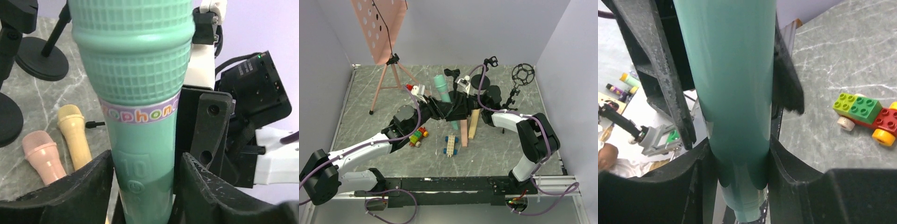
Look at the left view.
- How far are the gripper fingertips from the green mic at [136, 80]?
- Roughly 76 mm.
